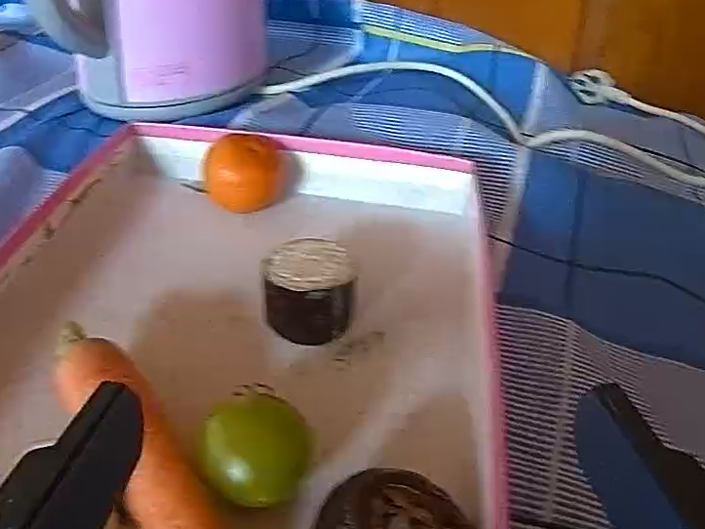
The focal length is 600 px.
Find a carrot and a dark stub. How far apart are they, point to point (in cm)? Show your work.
Carrot: at (169, 497), depth ≈ 14.1 cm
Dark stub: at (310, 289), depth ≈ 21.0 cm
Gap in the image plane ≈ 5.9 cm
Depth gap = 21.0 - 14.1 = 6.9 cm
Total distance = √(gap in the image plane² + depth gap²) = √(5.9² + 6.9²) = 9.1 cm
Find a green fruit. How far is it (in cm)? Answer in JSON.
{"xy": [254, 450], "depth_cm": 15.1}
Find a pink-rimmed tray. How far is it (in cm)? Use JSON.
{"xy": [488, 321], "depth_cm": 20.1}
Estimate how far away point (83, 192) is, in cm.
27.0
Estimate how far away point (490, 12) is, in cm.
50.7
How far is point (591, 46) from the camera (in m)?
0.498
